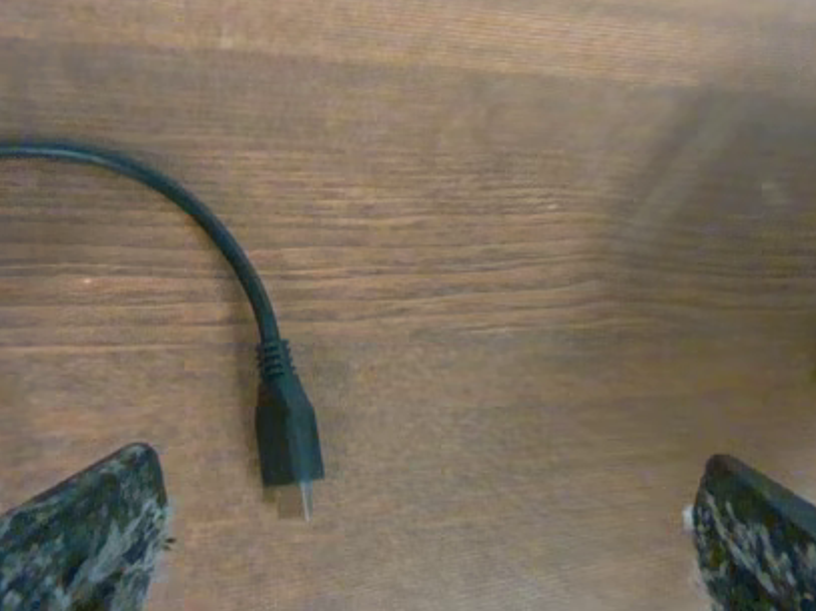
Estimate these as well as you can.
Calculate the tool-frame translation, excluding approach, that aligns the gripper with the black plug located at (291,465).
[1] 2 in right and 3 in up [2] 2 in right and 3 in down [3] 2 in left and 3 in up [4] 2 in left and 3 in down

4

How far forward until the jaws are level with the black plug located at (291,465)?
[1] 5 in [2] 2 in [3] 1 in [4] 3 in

4

